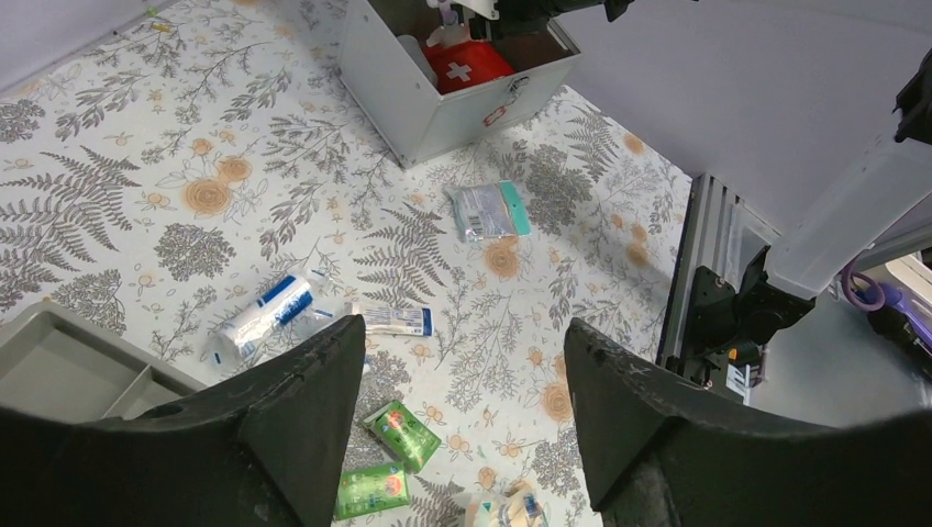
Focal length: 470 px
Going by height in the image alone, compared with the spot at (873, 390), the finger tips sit higher.
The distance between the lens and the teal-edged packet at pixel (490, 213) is 58.0 centimeters.
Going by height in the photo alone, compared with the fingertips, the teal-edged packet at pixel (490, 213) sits higher.
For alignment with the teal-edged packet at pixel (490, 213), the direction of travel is right.
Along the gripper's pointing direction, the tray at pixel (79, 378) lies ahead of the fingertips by 8.0 centimeters.
